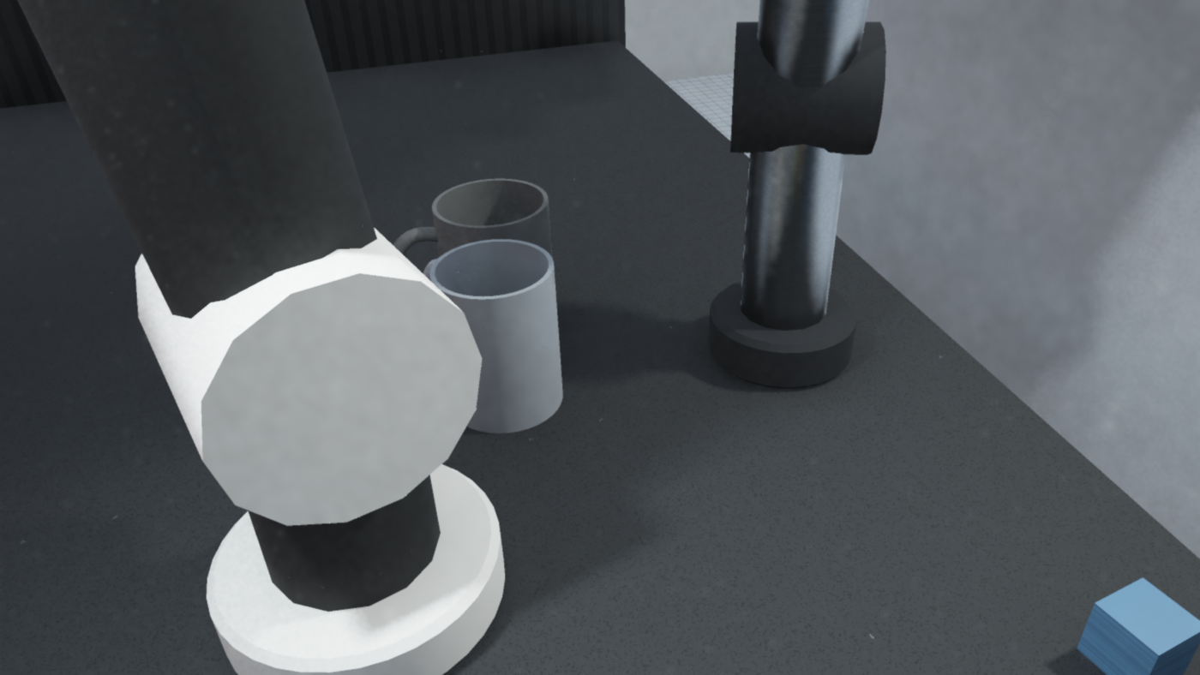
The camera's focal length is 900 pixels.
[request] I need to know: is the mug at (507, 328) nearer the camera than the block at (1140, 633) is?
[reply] no
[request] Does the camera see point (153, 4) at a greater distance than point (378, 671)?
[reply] no
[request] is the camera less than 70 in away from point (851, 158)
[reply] yes
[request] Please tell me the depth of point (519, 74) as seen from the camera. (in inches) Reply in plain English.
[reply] Around 46.8 in.
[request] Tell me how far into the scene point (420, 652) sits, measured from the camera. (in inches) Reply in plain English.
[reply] Roughly 15.7 in.
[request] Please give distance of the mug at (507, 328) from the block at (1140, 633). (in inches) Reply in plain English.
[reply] ~13.6 in
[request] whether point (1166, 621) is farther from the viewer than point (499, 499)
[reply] no
